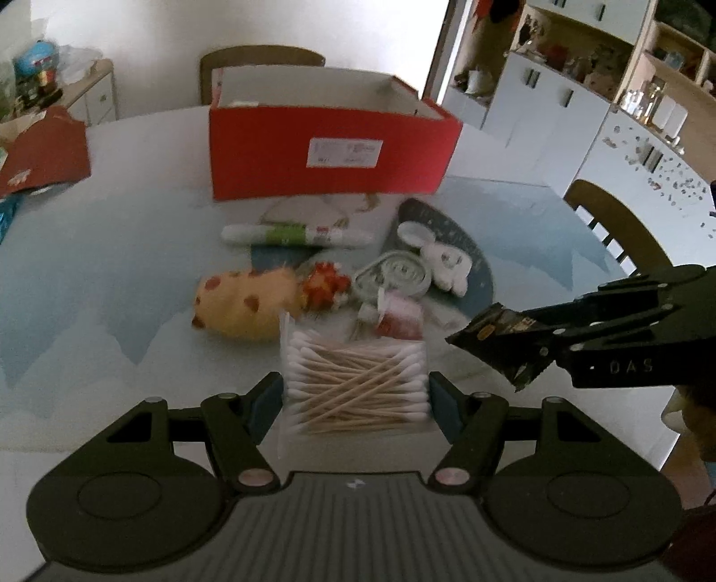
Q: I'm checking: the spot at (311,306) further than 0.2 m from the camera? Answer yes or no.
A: Yes.
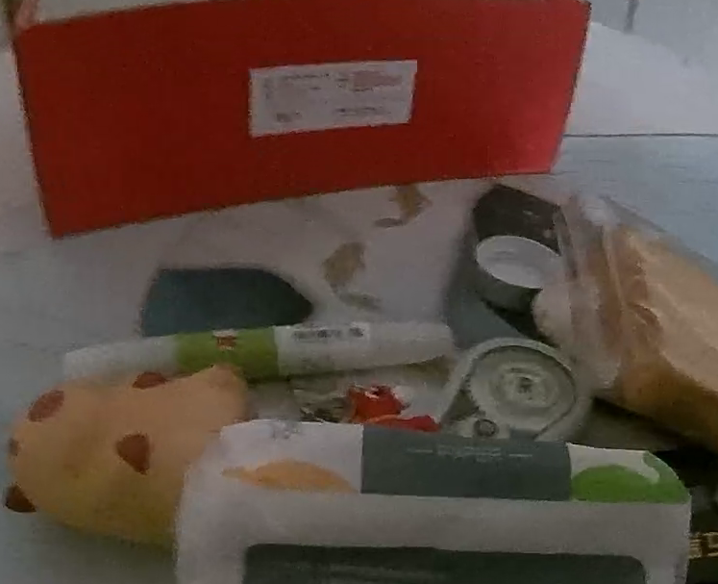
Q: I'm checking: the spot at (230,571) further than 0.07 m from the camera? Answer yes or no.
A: Yes.
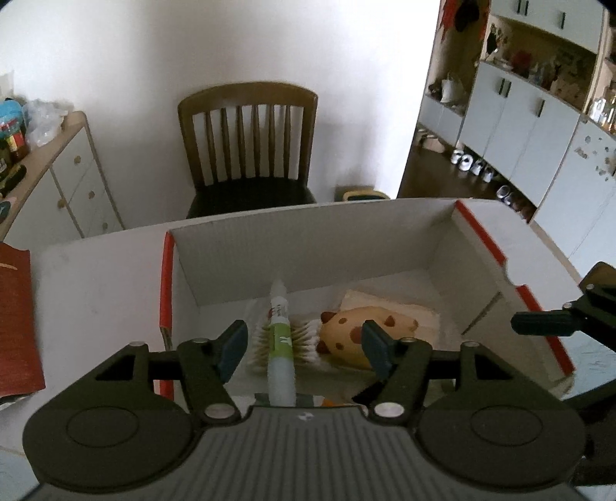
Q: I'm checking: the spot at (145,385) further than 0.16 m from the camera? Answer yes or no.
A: No.
